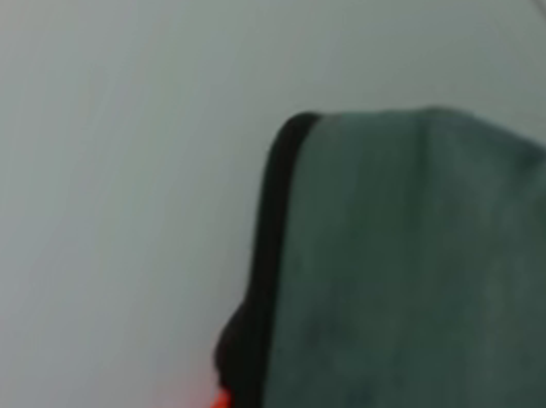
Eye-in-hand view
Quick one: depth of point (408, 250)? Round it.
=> around 28 centimetres
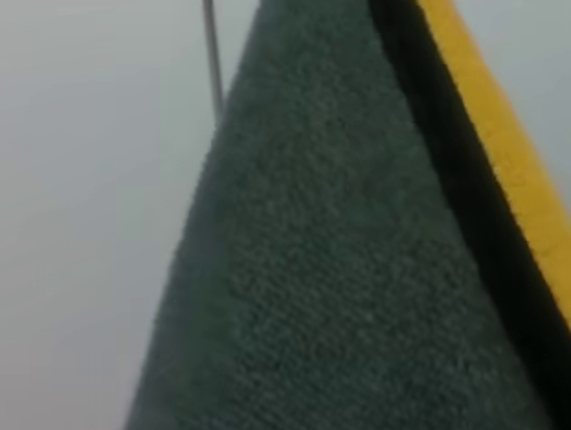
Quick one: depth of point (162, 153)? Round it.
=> around 49 centimetres
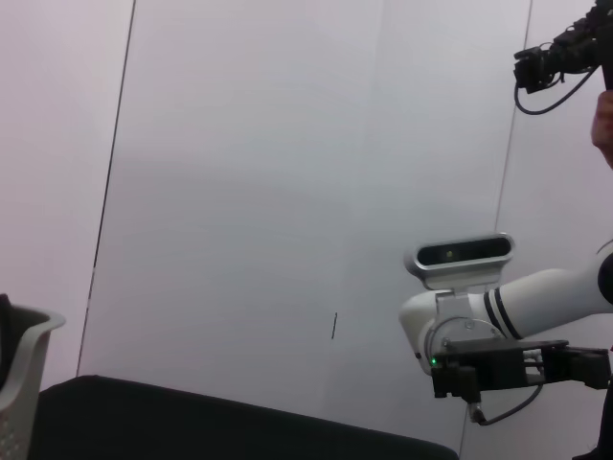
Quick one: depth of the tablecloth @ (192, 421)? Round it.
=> around 84 centimetres
